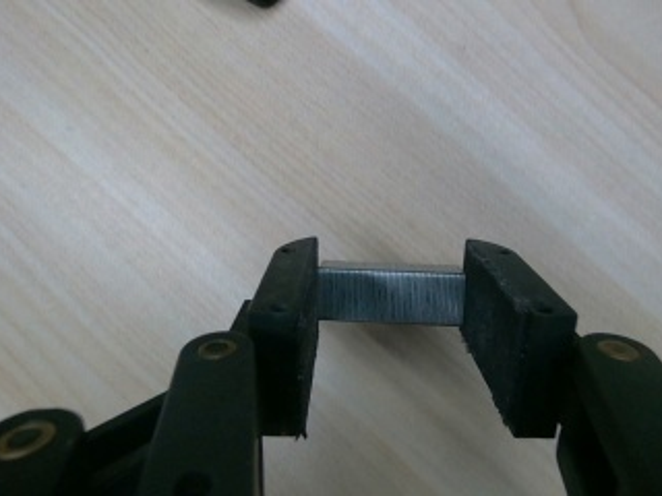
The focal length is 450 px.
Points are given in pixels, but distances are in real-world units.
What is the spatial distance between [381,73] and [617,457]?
11.5cm

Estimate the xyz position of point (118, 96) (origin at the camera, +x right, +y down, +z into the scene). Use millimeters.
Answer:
(-65, -47, 142)

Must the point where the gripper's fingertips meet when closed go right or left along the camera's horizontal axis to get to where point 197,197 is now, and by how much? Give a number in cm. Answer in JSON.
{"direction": "left", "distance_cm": 5.5}

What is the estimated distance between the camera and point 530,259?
12.9cm

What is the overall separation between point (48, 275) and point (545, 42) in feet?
0.55

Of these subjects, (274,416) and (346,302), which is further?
(346,302)

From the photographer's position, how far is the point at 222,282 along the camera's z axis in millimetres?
137

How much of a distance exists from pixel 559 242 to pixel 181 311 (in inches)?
4.49

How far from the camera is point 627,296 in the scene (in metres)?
0.13

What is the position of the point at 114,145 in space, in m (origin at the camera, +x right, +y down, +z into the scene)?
(-0.066, -0.032, 0.141)

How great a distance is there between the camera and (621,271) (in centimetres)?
12.6

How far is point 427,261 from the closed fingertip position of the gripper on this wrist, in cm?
2.4

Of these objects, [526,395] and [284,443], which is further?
[284,443]

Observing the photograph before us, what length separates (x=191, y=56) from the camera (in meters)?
0.14

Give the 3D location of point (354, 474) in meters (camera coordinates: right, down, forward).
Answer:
(0.007, 0.067, 0.132)

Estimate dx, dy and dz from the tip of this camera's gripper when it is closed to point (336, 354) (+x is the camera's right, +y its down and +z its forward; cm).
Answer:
(-1.3, 2.5, 2.1)

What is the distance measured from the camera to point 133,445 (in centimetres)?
6.4

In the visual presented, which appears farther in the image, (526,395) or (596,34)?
(596,34)

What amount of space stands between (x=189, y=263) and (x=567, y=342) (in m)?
0.11

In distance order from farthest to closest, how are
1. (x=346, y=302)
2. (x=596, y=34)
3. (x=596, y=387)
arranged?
1. (x=596, y=34)
2. (x=346, y=302)
3. (x=596, y=387)

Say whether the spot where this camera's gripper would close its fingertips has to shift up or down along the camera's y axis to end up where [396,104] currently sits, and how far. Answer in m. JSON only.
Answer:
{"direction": "up", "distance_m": 0.049}

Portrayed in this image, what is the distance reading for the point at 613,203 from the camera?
0.416 ft

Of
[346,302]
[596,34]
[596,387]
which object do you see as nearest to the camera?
[596,387]

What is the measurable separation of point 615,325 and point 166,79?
0.15m

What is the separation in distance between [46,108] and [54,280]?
0.05 m

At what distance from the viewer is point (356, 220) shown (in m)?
0.13

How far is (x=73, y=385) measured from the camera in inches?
5.53
